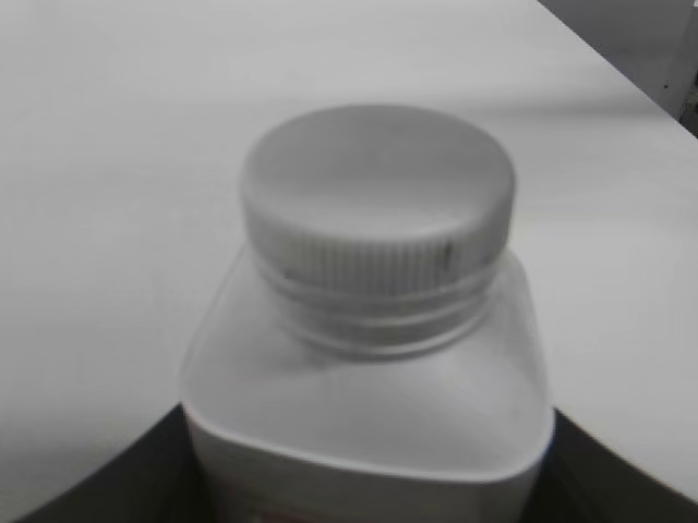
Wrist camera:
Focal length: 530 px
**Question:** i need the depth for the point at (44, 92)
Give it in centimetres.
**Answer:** 32.1 centimetres

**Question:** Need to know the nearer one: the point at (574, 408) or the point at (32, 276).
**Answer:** The point at (574, 408)

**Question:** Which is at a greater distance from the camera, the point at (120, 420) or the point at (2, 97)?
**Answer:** The point at (2, 97)

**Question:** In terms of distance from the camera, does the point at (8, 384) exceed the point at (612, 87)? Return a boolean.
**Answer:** False

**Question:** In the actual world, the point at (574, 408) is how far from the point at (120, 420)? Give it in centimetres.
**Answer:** 13.9 centimetres

